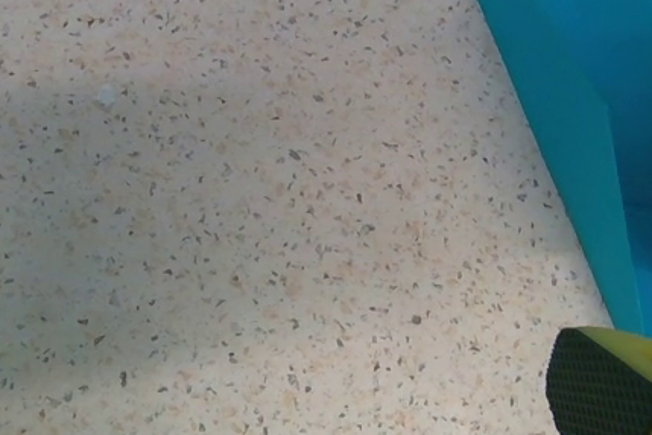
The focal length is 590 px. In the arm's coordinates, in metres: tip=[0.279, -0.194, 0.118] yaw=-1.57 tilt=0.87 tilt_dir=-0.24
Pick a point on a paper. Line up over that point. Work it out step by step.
Paper: at (634, 145)
Going straight down, the gripper lands at: (179, 357)
Gap right in the image ≈ 0.198 m
Gap up in the image ≈ 0.089 m
Image right, in the arm's axes = (cos(yaw), sin(yaw)) = (cos(-1.57), sin(-1.57)) = (0.001, -1.000)
Image up, in the arm's axes = (-sin(yaw), cos(yaw)) = (1.000, 0.001)
Move = gap right × image right + gap up × image up = 0.198 × (0.001, -1.000) + 0.089 × (1.000, 0.001) = (0.089, -0.198) m
Goal = tip + move = (0.279, -0.194) + (0.089, -0.198) = (0.368, -0.392) m
Length of the move = √(0.089² + (-0.198)²) = 0.217 m
Lined up to begin with (within 0.02 m)? 0.217 ≥ 0.02, so no
